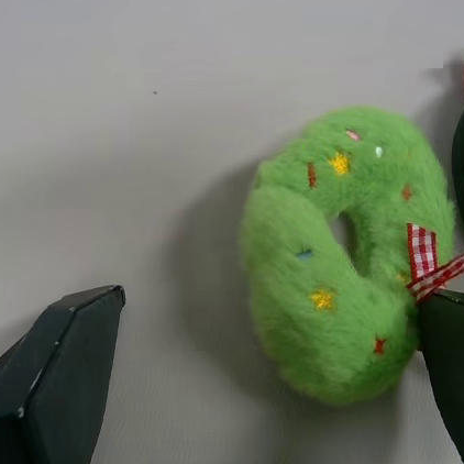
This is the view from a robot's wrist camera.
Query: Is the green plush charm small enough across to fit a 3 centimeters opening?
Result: no
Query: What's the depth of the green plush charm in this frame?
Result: Around 9.2 centimeters.
